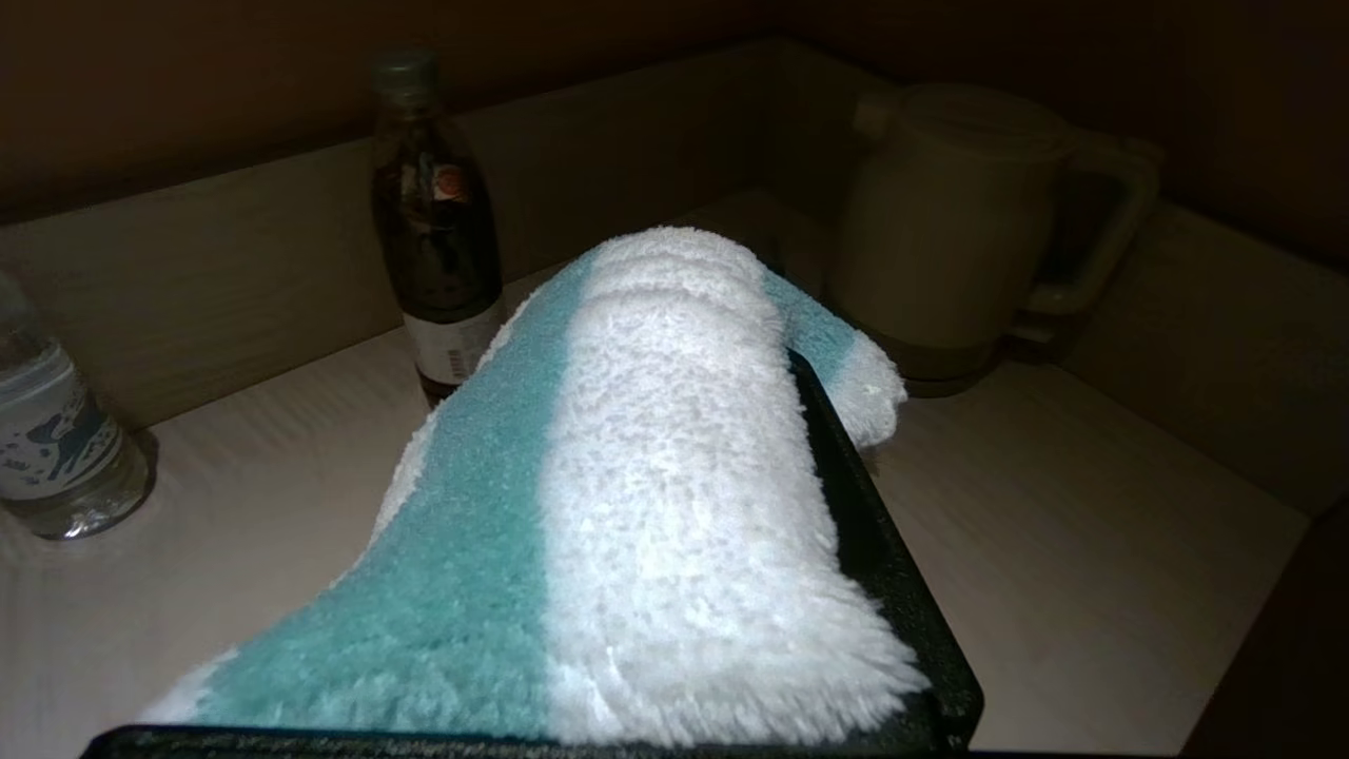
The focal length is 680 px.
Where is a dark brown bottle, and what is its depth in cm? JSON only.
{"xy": [436, 227], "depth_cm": 36.1}
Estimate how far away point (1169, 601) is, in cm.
39.8
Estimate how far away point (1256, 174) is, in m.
0.412
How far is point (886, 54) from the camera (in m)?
0.568
